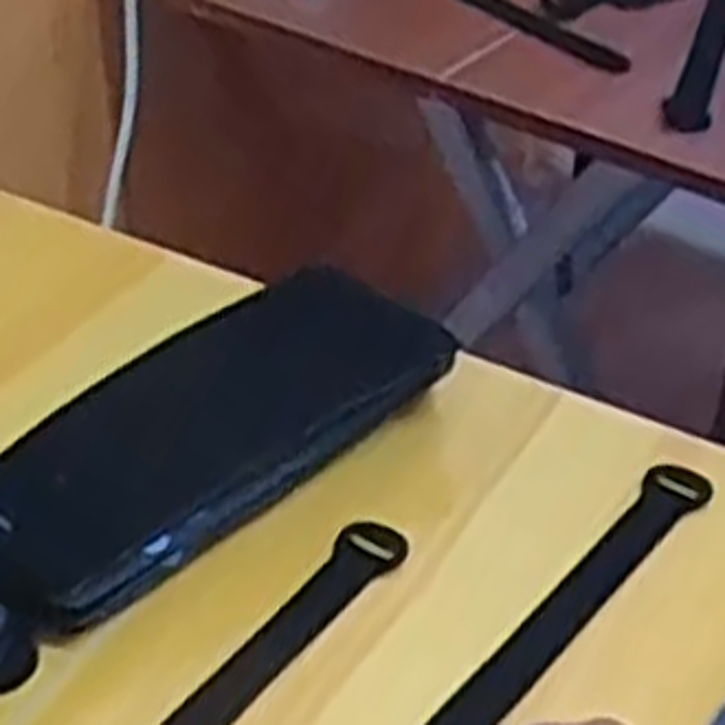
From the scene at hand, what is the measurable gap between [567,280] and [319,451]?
751 mm

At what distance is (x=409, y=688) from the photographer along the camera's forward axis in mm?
521

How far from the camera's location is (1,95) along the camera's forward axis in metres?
0.952

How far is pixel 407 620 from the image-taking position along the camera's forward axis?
54.4 cm

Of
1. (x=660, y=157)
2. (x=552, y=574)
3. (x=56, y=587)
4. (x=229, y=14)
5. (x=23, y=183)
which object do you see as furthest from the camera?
(x=23, y=183)

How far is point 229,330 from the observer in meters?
0.587

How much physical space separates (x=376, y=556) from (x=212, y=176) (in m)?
0.450

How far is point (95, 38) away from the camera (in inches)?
37.99

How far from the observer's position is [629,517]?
594 millimetres

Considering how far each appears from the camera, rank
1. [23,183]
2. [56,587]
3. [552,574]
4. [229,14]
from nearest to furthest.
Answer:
[56,587]
[552,574]
[229,14]
[23,183]

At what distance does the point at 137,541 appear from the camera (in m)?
0.535

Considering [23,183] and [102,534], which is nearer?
[102,534]

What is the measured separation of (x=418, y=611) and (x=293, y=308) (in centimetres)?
13.5

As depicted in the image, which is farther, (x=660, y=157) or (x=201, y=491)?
(x=660, y=157)

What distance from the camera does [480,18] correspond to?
87.5 cm

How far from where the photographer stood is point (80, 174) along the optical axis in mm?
980

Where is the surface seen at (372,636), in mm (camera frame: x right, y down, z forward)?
(4, 98, 536)

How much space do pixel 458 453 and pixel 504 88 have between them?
0.269 meters

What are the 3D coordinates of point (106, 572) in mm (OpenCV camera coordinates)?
(-90, 74, 525)

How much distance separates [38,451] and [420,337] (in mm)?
161

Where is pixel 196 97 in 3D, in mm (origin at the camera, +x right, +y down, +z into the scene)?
(-104, -167, 924)

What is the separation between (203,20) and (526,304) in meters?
0.288
